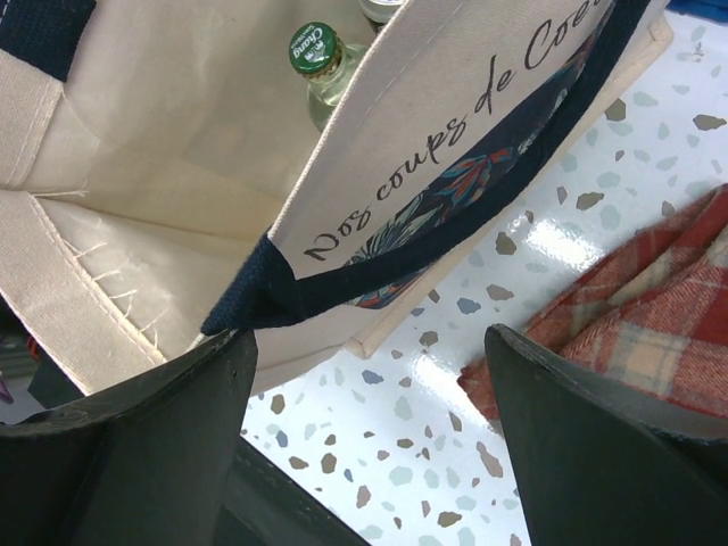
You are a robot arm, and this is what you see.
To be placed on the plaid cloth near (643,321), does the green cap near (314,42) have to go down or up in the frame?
down
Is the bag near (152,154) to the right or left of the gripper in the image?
left
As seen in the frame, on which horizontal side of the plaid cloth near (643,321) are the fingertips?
left
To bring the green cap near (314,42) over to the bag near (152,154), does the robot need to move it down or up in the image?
down
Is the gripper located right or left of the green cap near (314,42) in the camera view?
right
